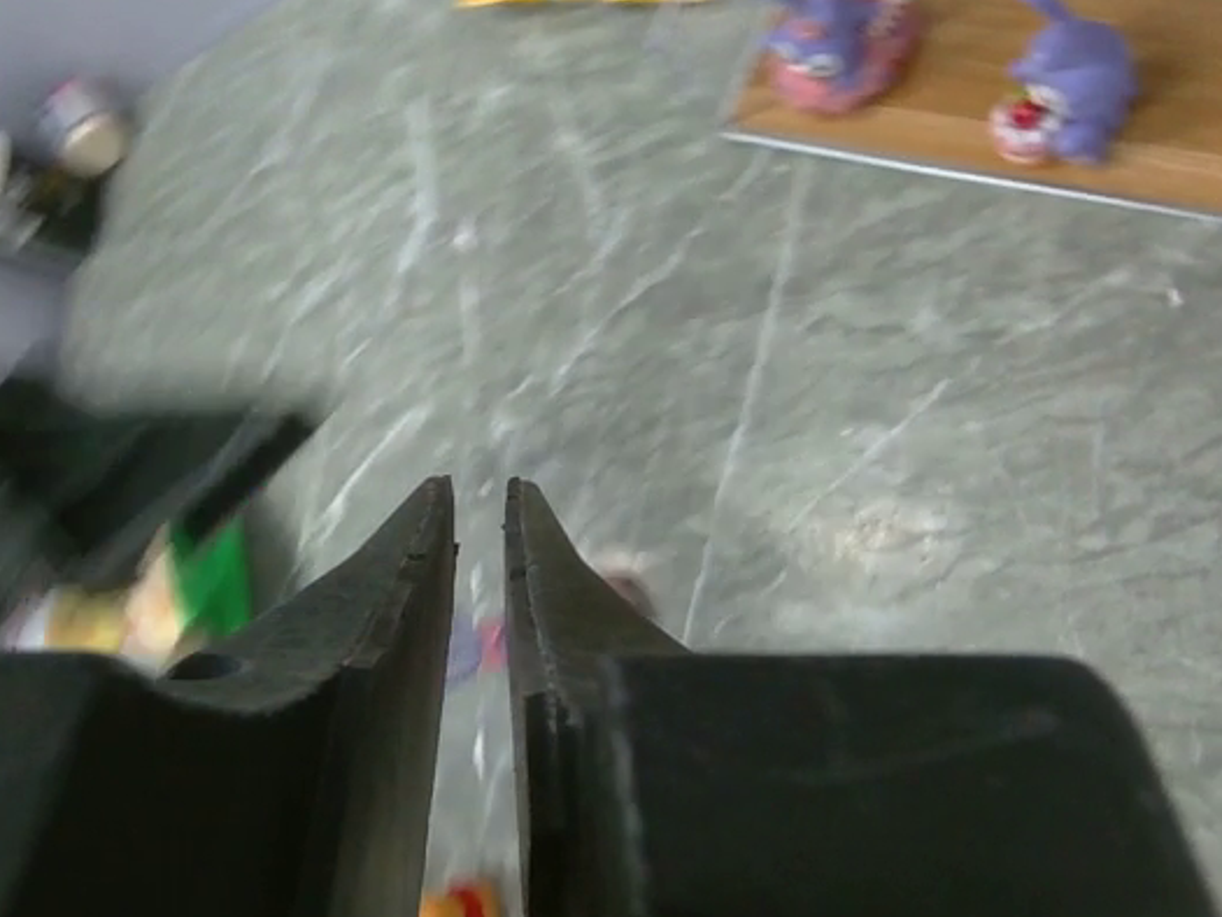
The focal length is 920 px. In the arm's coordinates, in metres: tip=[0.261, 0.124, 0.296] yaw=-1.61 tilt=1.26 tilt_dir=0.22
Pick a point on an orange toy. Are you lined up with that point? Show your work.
Orange toy: pixel (469, 911)
Going straight down, the gripper lands at: (949, 600)
Gap right in the picture: about -0.230 m
Gap up in the picture: about -0.139 m
Picture right, in the arm's axes = (cos(yaw), sin(yaw)) = (cos(-1.61), sin(-1.61)) = (-0.039, -0.999)
Picture up, in the arm's axes = (-sin(yaw), cos(yaw)) = (0.999, -0.039)
Move = gap right * picture right + gap up * picture up = -0.230 * (-0.039, -0.999) + (-0.139) * (0.999, -0.039) = (-0.130, 0.235) m
New position = tip + move = (0.261, 0.124) + (-0.130, 0.235) = (0.131, 0.359) m
Distance to move = sqrt((-0.130)^2 + 0.235^2) = 0.269 m
Lined up (within 0.02 m)? 0.269 >= 0.02, so no
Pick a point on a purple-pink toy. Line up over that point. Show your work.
Purple-pink toy: pixel (841, 45)
Going straight down, the gripper lands at: (949, 600)
Gap right in the picture: about 0.003 m
Gap up in the picture: about 0.222 m
Picture right, in the arm's axes = (cos(yaw), sin(yaw)) = (cos(-1.61), sin(-1.61)) = (-0.039, -0.999)
Picture up, in the arm's axes = (-sin(yaw), cos(yaw)) = (0.999, -0.039)
Move = gap right * picture right + gap up * picture up = 0.003 * (-0.039, -0.999) + 0.222 * (0.999, -0.039) = (0.222, -0.012) m
New position = tip + move = (0.261, 0.124) + (0.222, -0.012) = (0.483, 0.112) m
Distance to move = sqrt(0.222^2 + (-0.012)^2) = 0.222 m
Already lined up (within 0.02 m)? 0.222 >= 0.02, so no
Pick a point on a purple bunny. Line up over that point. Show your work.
Purple bunny: pixel (1078, 73)
Going straight down, the gripper lands at: (949, 600)
Gap right in the picture: about 0.082 m
Gap up in the picture: about 0.170 m
Picture right, in the arm's axes = (cos(yaw), sin(yaw)) = (cos(-1.61), sin(-1.61)) = (-0.039, -0.999)
Picture up, in the arm's axes = (-sin(yaw), cos(yaw)) = (0.999, -0.039)
Move = gap right * picture right + gap up * picture up = 0.082 * (-0.039, -0.999) + 0.170 * (0.999, -0.039) = (0.167, -0.089) m
New position = tip + move = (0.261, 0.124) + (0.167, -0.089) = (0.428, 0.035) m
Distance to move = sqrt(0.167^2 + (-0.089)^2) = 0.189 m
Already lined up (within 0.02 m)? 0.189 >= 0.02, so no
